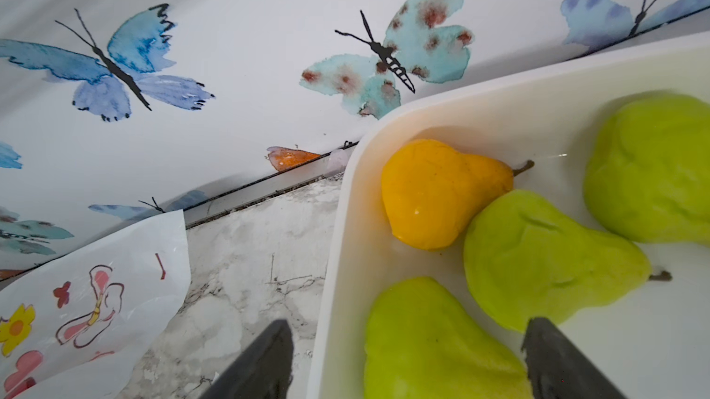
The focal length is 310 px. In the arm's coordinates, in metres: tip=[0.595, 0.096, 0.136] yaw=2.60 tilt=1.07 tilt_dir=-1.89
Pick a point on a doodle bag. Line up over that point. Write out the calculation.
Doodle bag: pixel (70, 319)
Where the gripper would land: (451, 351)
Gap right in the image ~ -0.353 m
Gap up in the image ~ 0.027 m
Image right, in the arm's axes = (cos(yaw), sin(yaw)) = (cos(2.60), sin(2.60)) = (-0.857, 0.516)
Image up, in the arm's axes = (-sin(yaw), cos(yaw)) = (-0.516, -0.857)
Move = gap right * image right + gap up * image up = -0.353 * (-0.857, 0.516) + 0.027 * (-0.516, -0.857) = (0.289, -0.205) m
Goal = tip + move = (0.595, 0.096) + (0.289, -0.205) = (0.884, -0.109) m
Length of the move = sqrt(0.289**2 + (-0.205)**2) = 0.354 m
Lined up to begin with (within 0.02 m)? 0.354 >= 0.02, so no
